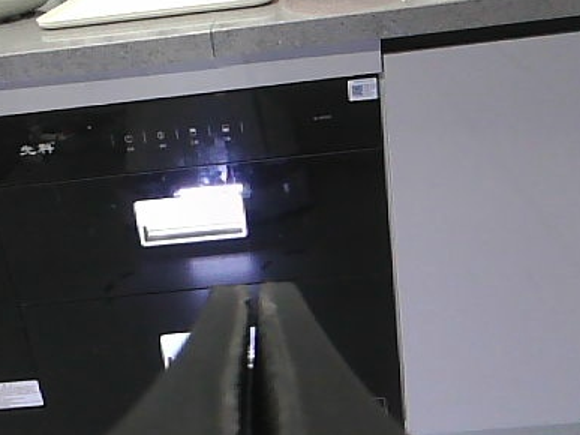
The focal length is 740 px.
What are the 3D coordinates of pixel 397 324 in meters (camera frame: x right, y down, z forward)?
(0.172, 0.170, 1.214)

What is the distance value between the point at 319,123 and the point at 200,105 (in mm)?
174

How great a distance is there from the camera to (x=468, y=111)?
105.2cm

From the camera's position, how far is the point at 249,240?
3.723 feet

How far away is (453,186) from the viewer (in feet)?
3.634

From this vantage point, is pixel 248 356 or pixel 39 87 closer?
pixel 248 356

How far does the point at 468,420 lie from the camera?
51.32 inches

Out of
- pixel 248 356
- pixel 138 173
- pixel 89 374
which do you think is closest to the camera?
pixel 248 356

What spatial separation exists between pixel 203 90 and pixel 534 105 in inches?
18.38

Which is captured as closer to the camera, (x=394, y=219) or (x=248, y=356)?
(x=248, y=356)

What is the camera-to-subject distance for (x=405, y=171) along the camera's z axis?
1.095 meters

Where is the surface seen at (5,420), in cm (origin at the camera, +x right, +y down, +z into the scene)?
(-48.3, 34.4, 127.7)

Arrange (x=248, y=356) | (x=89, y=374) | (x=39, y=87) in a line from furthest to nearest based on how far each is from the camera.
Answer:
(x=89, y=374) → (x=39, y=87) → (x=248, y=356)

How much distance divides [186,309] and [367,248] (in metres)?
0.302

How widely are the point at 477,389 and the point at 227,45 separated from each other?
27.84 inches

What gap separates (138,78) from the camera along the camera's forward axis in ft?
3.348

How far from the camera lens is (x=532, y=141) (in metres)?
1.082

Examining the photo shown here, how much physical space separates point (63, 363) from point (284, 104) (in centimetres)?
57.0

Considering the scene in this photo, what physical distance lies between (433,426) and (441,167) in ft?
1.577

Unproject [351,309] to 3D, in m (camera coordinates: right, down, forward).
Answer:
(0.097, 0.146, 1.203)

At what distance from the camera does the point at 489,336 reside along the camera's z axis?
4.036 ft

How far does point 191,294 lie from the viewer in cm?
117.1

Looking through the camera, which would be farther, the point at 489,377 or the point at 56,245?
the point at 489,377
